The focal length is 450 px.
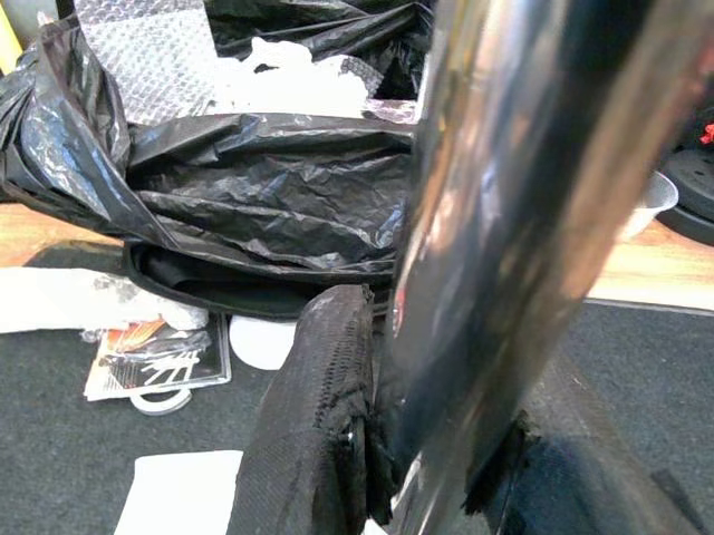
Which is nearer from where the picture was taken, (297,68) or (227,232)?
(227,232)

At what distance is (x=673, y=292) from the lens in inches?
22.22

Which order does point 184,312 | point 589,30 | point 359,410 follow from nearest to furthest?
point 589,30 → point 359,410 → point 184,312

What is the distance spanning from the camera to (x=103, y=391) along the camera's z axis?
41.5cm

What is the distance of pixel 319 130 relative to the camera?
0.389 metres

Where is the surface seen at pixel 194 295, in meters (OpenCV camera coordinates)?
(-0.152, 0.032, 0.425)

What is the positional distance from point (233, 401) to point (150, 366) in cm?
9.0

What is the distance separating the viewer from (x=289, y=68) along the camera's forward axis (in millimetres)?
531

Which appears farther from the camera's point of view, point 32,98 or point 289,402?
point 32,98

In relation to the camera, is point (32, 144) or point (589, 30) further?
point (32, 144)

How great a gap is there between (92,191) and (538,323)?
1.235 ft

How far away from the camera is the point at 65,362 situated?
452 mm

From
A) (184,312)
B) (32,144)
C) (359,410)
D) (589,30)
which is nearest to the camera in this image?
(589,30)

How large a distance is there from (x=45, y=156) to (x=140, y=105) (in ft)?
0.494

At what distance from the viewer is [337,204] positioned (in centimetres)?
41.5

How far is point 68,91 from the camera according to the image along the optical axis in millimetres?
370

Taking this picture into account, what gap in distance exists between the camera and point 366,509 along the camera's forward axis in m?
0.063

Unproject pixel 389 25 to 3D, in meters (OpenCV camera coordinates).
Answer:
(0.038, -0.273, 0.522)

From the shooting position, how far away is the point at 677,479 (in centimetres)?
38.0

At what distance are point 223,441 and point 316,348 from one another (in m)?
0.369

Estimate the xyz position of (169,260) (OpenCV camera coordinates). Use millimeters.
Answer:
(-175, -1, 421)

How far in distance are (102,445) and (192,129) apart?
0.281 metres

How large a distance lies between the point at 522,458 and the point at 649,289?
0.614m
